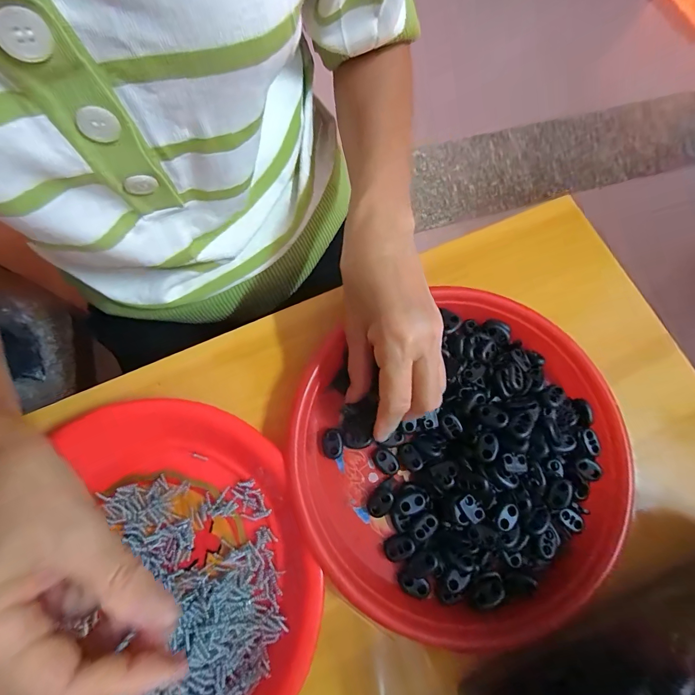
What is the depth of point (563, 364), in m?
0.24
